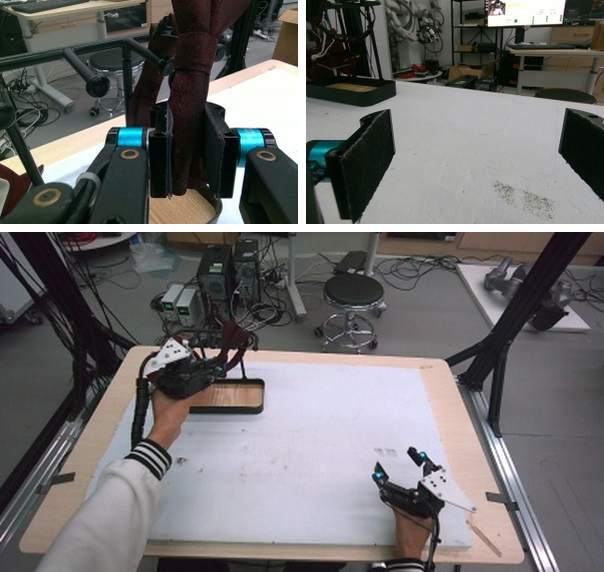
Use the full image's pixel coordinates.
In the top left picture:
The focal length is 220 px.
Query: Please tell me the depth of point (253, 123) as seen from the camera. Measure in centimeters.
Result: 37.7 centimeters.
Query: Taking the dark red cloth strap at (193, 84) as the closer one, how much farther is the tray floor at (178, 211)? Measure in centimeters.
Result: 16.3 centimeters.
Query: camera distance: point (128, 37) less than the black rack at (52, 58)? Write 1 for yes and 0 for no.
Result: 0
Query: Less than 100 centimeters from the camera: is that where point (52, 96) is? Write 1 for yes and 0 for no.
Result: 0
